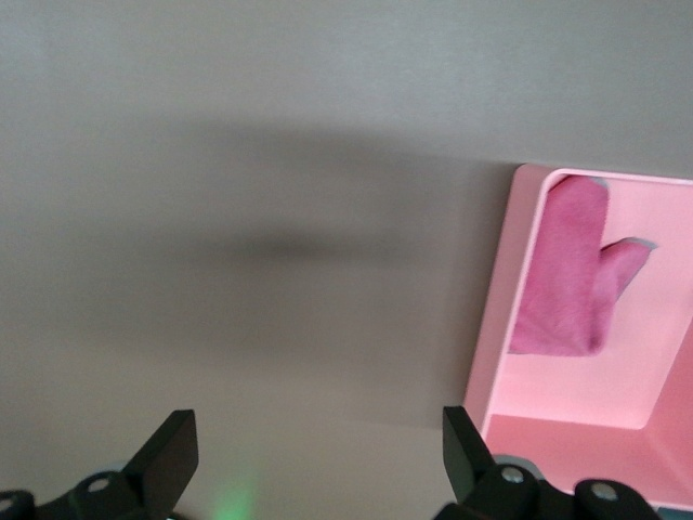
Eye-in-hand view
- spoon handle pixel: No spoon handle in view.
